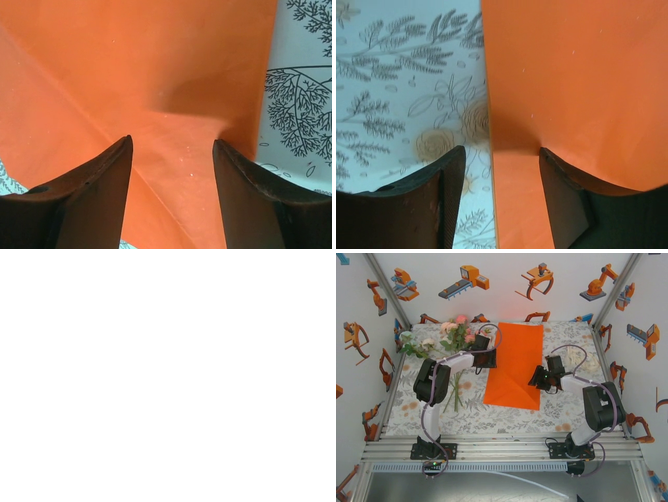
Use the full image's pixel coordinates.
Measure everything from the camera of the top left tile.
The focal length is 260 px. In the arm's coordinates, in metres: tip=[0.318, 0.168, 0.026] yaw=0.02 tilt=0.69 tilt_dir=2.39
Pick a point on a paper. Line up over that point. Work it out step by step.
Paper: pixel (128, 33)
Where the gripper would land: (183, 134)
Offset right in the picture ≈ -0.037 m
Offset up in the picture ≈ 0.059 m
Picture right, in the arm's axes = (cos(yaw), sin(yaw)) = (cos(0.02), sin(0.02)) = (1.000, 0.020)
Picture up, in the arm's axes = (-sin(yaw), cos(yaw)) = (-0.020, 1.000)
Move = offset right × picture right + offset up × picture up = -0.037 × (1.000, 0.020) + 0.059 × (-0.020, 1.000) = (-0.038, 0.058) m
Target = tip + move = (0.318, 0.168) + (-0.038, 0.058) = (0.280, 0.226) m
Distance to move = √((-0.038)² + 0.058²) = 0.069 m
Lined up before moving (within 0.02 m)? 0.069 ≥ 0.02, so no
